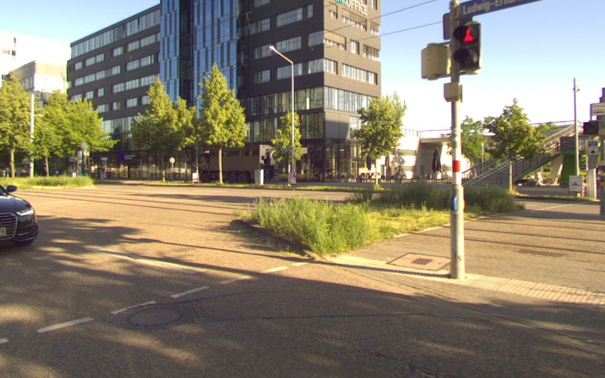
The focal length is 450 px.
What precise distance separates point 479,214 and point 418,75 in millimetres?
8217

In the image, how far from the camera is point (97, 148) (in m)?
60.6

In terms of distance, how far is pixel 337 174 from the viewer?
5418 centimetres

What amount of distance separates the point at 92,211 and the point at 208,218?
16.2ft

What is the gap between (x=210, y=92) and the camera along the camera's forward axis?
134 ft

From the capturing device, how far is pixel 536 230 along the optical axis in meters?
10.1

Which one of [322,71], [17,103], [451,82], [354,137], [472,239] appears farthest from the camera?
[322,71]

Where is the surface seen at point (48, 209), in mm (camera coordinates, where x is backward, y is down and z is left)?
(-16448, 737, 9352)

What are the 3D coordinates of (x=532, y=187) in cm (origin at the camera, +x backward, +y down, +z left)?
(-3917, -17, -1940)

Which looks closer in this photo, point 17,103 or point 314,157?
point 17,103

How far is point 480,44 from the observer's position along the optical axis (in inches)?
216

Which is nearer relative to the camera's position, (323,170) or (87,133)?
(323,170)

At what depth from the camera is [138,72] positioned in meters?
76.5

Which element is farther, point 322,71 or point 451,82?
point 322,71

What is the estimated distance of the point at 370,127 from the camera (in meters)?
30.9

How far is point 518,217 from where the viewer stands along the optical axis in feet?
42.3

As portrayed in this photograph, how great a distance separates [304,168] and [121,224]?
4248cm

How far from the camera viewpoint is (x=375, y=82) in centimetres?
6049

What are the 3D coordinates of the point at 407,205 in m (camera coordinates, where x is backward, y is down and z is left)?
(-15.14, 0.49, -3.43)

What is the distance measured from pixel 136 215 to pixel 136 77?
70.6 meters

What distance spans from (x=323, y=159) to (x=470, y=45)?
4631 centimetres

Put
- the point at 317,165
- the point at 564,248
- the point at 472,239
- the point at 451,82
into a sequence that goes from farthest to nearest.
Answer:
the point at 317,165
the point at 472,239
the point at 564,248
the point at 451,82

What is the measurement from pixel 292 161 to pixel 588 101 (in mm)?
23477
